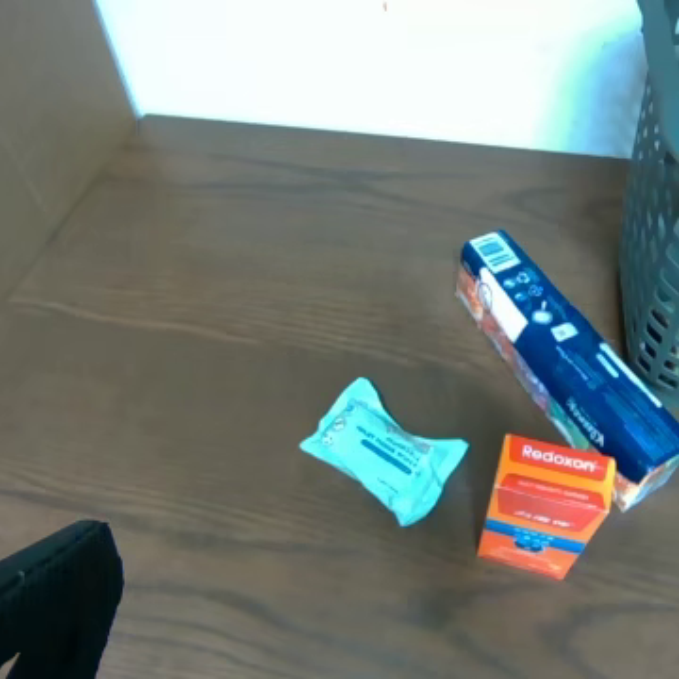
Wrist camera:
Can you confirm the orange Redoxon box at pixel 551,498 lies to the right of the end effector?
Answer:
yes
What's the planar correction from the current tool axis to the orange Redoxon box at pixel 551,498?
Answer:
right 8.4 centimetres, down 17.5 centimetres
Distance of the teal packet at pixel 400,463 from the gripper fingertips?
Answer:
39.7 centimetres
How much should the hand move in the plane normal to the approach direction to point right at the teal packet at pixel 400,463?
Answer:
left 0.9 centimetres, down 23.0 centimetres
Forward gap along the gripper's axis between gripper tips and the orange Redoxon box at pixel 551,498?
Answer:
21.6 centimetres
